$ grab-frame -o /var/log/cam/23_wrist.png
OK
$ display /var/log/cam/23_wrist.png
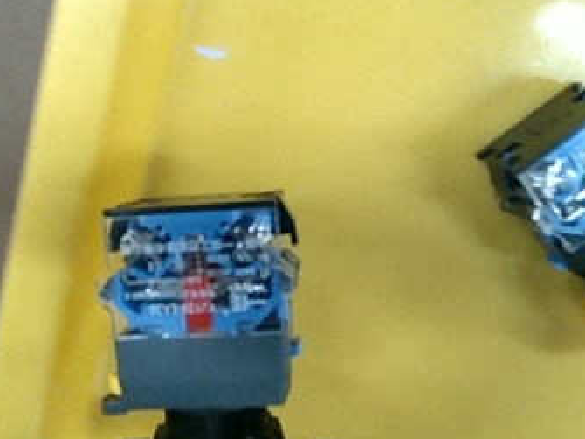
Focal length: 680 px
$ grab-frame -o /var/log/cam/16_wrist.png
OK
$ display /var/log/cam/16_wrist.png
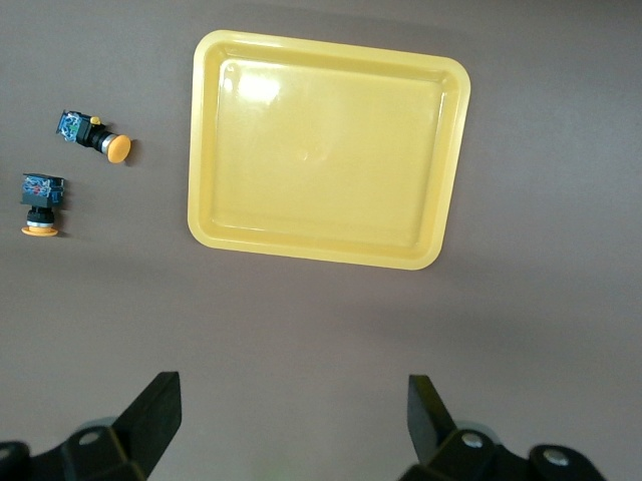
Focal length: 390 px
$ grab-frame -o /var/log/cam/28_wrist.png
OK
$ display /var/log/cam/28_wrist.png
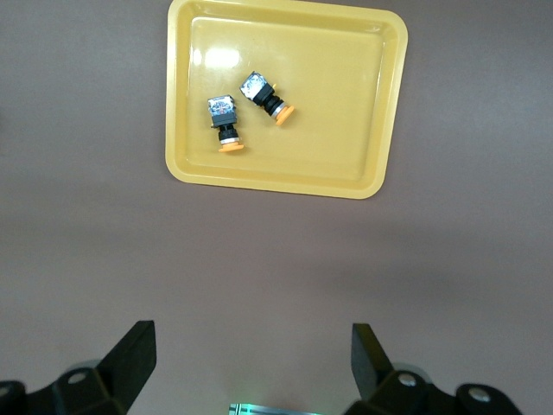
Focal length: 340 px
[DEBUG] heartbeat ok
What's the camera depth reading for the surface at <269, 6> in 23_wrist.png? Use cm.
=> ~16.9 centimeters
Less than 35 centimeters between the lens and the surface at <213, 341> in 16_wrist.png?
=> no
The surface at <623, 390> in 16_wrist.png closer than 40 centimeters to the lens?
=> no
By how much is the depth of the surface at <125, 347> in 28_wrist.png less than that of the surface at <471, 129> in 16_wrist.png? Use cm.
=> 37.6 centimeters
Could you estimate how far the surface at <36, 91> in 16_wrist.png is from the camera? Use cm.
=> ~49.7 centimeters
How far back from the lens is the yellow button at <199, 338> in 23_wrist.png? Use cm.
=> ~12.8 centimeters
